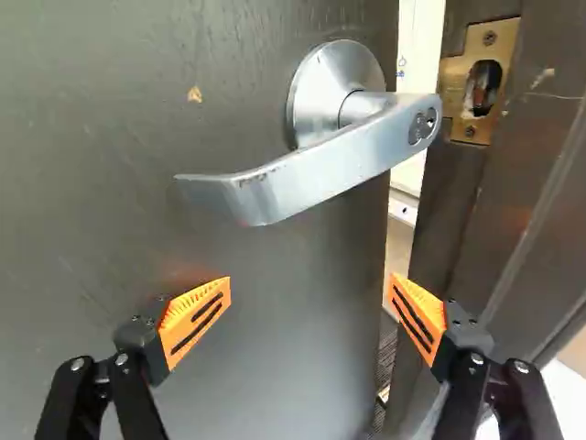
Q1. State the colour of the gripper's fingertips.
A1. The gripper's fingertips are orange.

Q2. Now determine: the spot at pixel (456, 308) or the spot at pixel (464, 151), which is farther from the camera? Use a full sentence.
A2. Measured from the camera, the farther of the spot at pixel (456, 308) and the spot at pixel (464, 151) is the spot at pixel (464, 151).

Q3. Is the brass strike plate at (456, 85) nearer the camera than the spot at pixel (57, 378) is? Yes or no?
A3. No

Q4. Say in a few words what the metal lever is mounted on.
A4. On the dark door.

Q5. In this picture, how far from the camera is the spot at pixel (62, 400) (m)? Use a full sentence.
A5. The z-distance from the camera to the spot at pixel (62, 400) is 0.081 m.

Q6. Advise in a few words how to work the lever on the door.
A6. Grip it and press down gently.

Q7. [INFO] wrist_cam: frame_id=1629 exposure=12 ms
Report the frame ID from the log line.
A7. The frame ID is 1629.

